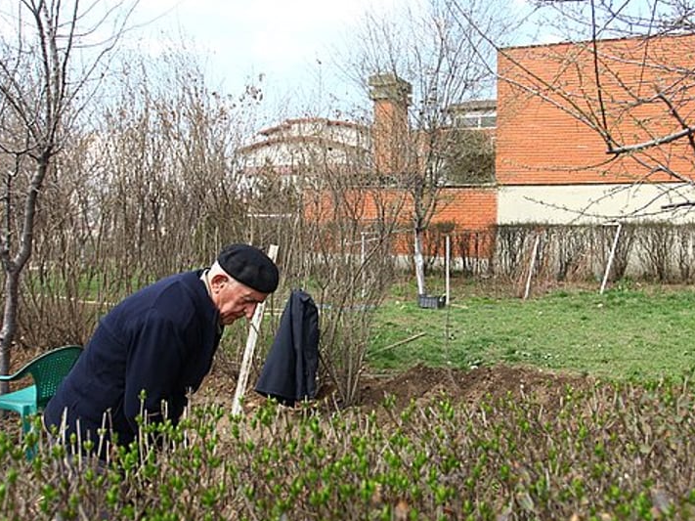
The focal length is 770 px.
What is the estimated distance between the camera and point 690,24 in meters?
3.64

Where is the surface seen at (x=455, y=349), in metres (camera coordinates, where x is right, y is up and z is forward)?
(1.34, -1.11, 9.43)

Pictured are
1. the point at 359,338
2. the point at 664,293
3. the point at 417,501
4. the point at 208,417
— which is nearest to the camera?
the point at 417,501

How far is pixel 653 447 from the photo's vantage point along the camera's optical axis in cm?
233

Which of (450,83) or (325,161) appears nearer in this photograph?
(325,161)

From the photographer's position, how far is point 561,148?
72.5ft

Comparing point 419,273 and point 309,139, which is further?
point 419,273

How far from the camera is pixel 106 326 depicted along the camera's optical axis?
3.26m

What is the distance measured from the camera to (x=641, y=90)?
4.59 metres

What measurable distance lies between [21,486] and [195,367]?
3.81 feet

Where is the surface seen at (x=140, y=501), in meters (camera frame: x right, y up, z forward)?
(-0.58, -0.68, 2.22)

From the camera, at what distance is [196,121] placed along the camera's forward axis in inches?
317

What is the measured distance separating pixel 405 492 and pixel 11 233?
466cm

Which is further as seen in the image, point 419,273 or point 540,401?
point 419,273

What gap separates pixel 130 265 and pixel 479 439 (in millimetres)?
6332

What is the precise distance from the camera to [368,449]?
2425 mm

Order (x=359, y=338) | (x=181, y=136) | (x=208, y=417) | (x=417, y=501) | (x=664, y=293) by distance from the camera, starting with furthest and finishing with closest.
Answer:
(x=664, y=293), (x=181, y=136), (x=359, y=338), (x=208, y=417), (x=417, y=501)

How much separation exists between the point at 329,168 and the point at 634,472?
529cm

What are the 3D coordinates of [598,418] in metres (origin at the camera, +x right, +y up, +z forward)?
(0.91, -0.58, 2.70)

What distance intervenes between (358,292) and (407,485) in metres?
4.97

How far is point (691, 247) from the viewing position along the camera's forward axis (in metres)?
17.0

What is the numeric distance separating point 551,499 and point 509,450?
46 cm

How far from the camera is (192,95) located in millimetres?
8213
